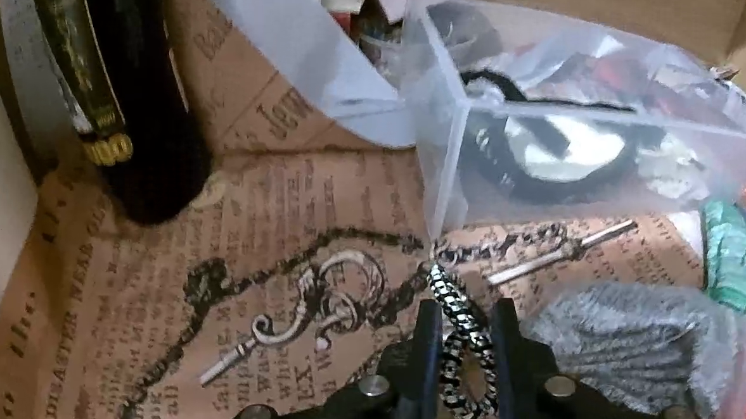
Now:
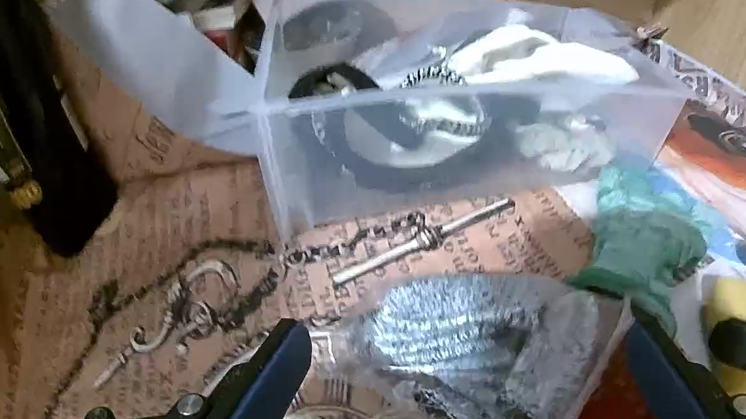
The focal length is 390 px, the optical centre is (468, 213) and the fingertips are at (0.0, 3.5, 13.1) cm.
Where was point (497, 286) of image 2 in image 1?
[669, 295]
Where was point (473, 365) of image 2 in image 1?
[647, 363]
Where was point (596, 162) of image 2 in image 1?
[694, 194]
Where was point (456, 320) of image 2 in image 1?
[641, 323]
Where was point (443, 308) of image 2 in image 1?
[626, 312]
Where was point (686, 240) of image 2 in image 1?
out of view
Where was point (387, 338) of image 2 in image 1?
[570, 338]
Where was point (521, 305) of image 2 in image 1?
[693, 312]
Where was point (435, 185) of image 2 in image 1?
[573, 199]
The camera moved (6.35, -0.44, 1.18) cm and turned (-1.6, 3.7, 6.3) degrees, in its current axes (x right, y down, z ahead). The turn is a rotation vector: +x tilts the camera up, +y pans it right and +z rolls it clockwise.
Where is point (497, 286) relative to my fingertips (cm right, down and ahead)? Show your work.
Match in image 1: (669, 295)
Lens distortion: too large to triangulate
Estimated depth ≈ 13.1 cm
Right of the camera = (x - centre x) × depth / focal length = (497 - 468) × 13.1 / 390 = 1.0 cm
Down from the camera = (y - centre y) × depth / focal length = (286 - 213) × 13.1 / 390 = 2.5 cm
From the fingertips = (right, down, depth) - fingertips = (1.0, 2.5, 13.1) - (0.0, 3.5, 13.1) = (1.0, -1.0, 0.0) cm
Between the fingers? yes
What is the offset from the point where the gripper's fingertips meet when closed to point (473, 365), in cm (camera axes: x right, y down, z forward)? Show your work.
Match in image 1: (647, 363)
Lens distortion: too large to triangulate
Estimated depth ≈ 11.9 cm
Right of the camera ≈ 0.2 cm
Down from the camera ≈ 4.9 cm
From the fingertips = (right, down, depth) - fingertips = (0.2, 4.9, 11.9) - (0.0, 3.5, 13.1) = (0.2, 1.4, -1.2) cm
Between the fingers? maybe
